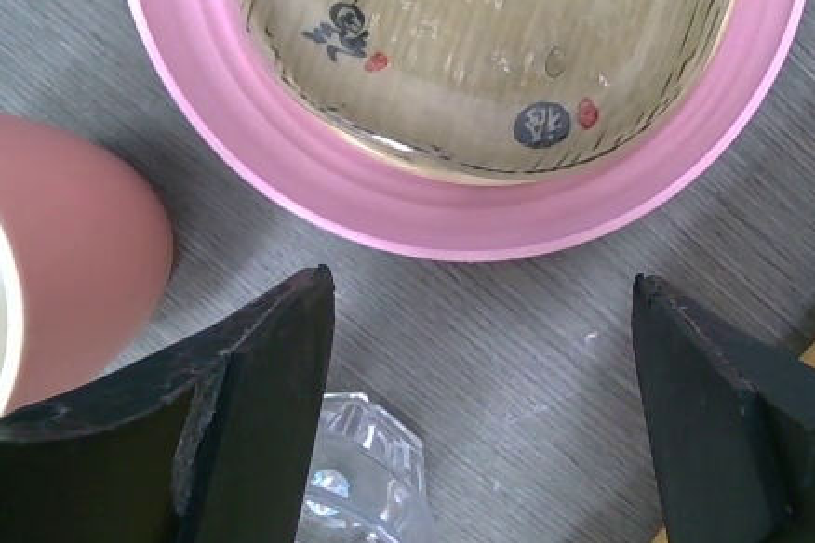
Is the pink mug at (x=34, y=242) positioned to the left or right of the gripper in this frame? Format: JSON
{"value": "left"}
